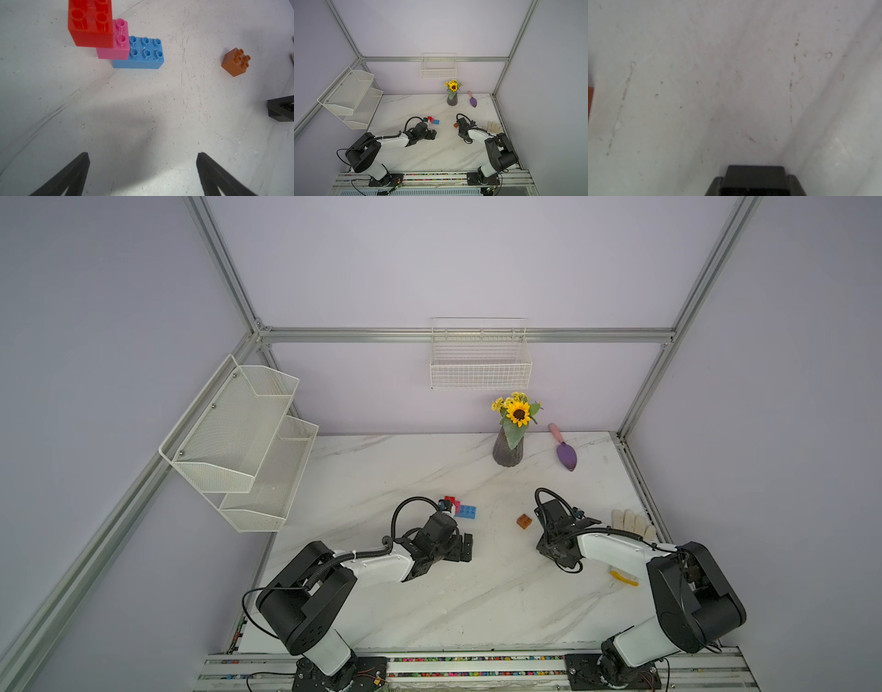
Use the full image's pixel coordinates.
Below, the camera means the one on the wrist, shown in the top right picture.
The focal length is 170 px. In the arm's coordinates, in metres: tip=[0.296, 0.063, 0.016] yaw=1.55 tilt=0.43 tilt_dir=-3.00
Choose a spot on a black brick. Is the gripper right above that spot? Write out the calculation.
Black brick: pixel (754, 194)
Going straight down, the gripper lands at: (754, 186)
Gap right in the image ≈ 0.001 m
Gap up in the image ≈ 0.006 m (measured in the arm's xy plane; from this camera angle, the point appears below the landing spot)
Image right, in the arm's axes = (cos(yaw), sin(yaw)) = (cos(1.55), sin(1.55)) = (0.021, 1.000)
Image up, in the arm's axes = (-sin(yaw), cos(yaw)) = (-1.000, 0.021)
Move = gap right · image right + gap up · image up = 0.001 · (0.021, 1.000) + 0.006 · (-1.000, 0.021) = (-0.006, 0.001) m
Goal = tip + move = (0.296, 0.063) + (-0.006, 0.001) = (0.290, 0.064) m
Distance to move = √((-0.006)² + 0.001²) = 0.006 m
Lined up (within 0.02 m)? 0.006 < 0.02, so yes
